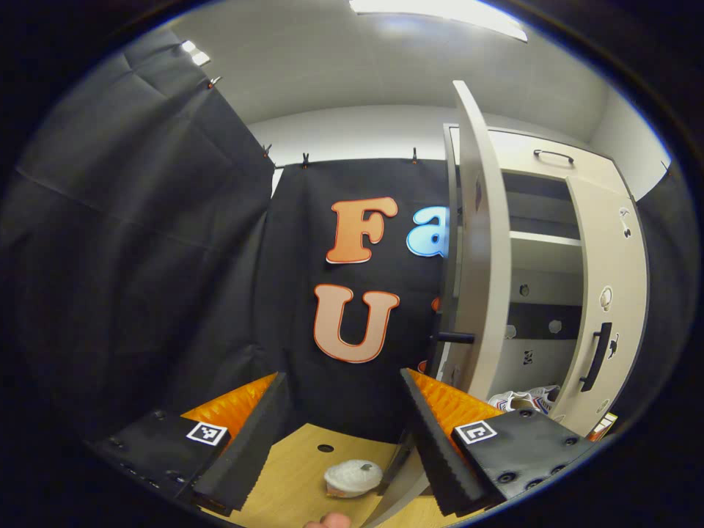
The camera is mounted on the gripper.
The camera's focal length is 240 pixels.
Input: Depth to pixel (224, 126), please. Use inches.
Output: It's 24.6 in away.
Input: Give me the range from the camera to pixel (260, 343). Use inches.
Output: Approximately 33.9 in.
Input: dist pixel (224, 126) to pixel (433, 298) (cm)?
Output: 106.6 cm
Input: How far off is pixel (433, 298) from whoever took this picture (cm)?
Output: I'd say 82.1 cm.
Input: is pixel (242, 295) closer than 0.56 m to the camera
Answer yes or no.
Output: no
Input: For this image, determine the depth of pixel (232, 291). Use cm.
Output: Somewhere near 79.4 cm.
